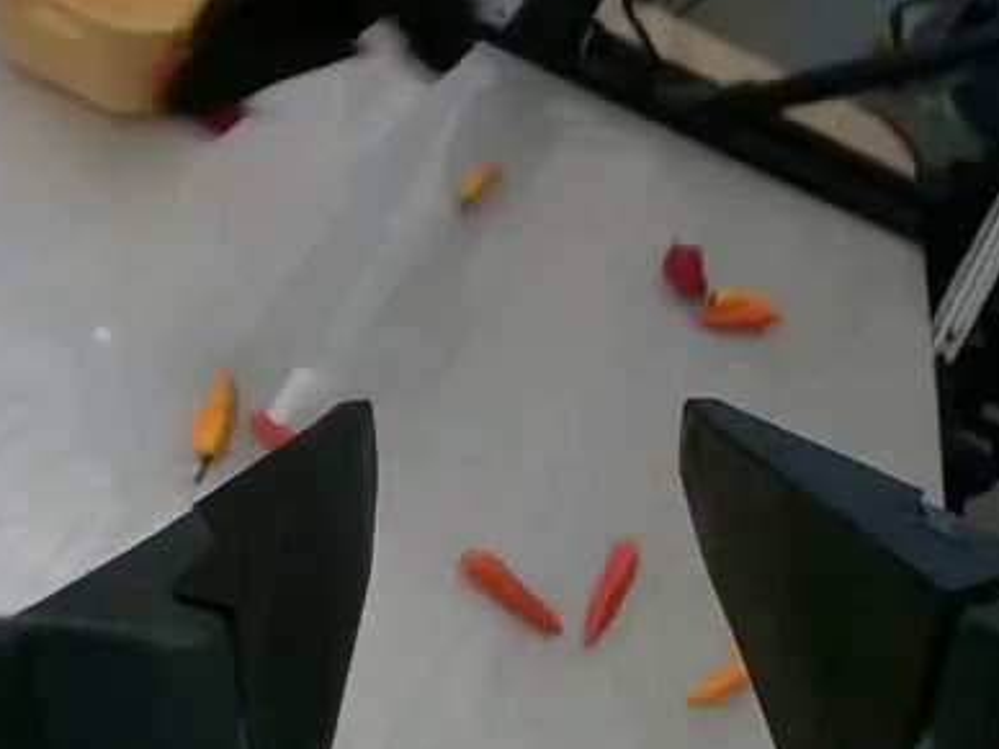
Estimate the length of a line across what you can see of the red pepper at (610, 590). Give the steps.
True size ≈ 5.7 cm
Opposite edges: (586, 645), (633, 542)
Size in pixels = √((633 - 586)² + (645 - 542)²) = 113 px
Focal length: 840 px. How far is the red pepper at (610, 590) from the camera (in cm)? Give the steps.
Depth = focal length · true size / size in pixels = 840 · 5.7 / 113 = 42.4 cm
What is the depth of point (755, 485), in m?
0.084
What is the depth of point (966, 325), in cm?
62.8
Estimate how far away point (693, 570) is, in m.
0.441
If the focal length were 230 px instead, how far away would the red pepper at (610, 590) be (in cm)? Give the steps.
Depth = focal length · true size / size in pixels = 230 · 5.7 / 113 = 11.6 cm
